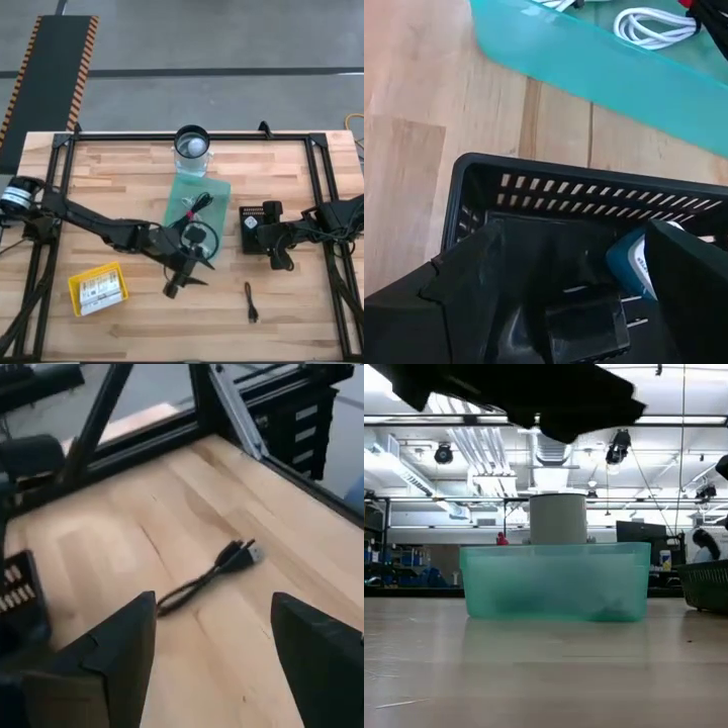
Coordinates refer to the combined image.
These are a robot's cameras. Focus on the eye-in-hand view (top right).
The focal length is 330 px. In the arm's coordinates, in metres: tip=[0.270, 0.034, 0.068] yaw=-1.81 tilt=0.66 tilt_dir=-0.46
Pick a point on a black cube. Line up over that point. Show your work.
Black cube: pixel (588, 323)
Spot straight below the gripper: (544, 252)
Gap right in the picture ≈ 0.016 m
Gap up in the picture ≈ -0.033 m
Picture right, in the arm's axes = (cos(yaw), sin(yaw)) = (cos(-1.81), sin(-1.81)) = (-0.237, -0.972)
Picture up, in the arm's axes = (-sin(yaw), cos(yaw)) = (0.972, -0.237)
Move = gap right × picture right + gap up × picture up = 0.016 × (-0.237, -0.972) + (-0.033) × (0.972, -0.237) = (-0.036, -0.008) m
Goal = tip + move = (0.270, 0.034) + (-0.036, -0.008) = (0.234, 0.026) m
Distance to move = √((-0.036)² + (-0.008)²) = 0.037 m
Lined up before the move (within 0.02 m)? 0.037 ≥ 0.02, so no
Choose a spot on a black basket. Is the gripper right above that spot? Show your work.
Black basket: pixel (613, 192)
Spot straight below the gripper: (544, 252)
Gap right in the picture ≈ 0.027 m
Gap up in the picture ≈ 0.026 m
Picture right, in the arm's axes = (cos(yaw), sin(yaw)) = (cos(-1.81), sin(-1.81)) = (-0.237, -0.972)
Picture up, in the arm's axes = (-sin(yaw), cos(yaw)) = (0.972, -0.237)
Move = gap right × picture right + gap up × picture up = 0.027 × (-0.237, -0.972) + 0.026 × (0.972, -0.237) = (0.019, -0.032) m
Goal = tip + move = (0.270, 0.034) + (0.019, -0.032) = (0.289, 0.002) m
Distance to move = √(0.019² + (-0.032)²) = 0.037 m
Lined up (within 0.02 m)? 0.037 ≥ 0.02, so no
